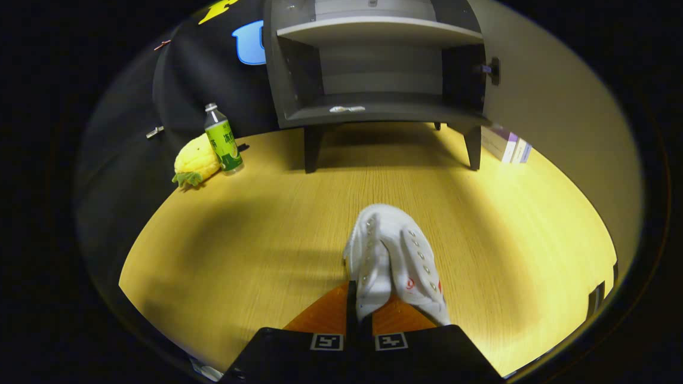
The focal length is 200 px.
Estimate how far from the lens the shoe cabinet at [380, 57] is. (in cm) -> 43.0
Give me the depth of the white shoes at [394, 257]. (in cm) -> 13.5
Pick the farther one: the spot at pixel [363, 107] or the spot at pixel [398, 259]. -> spot at pixel [363, 107]
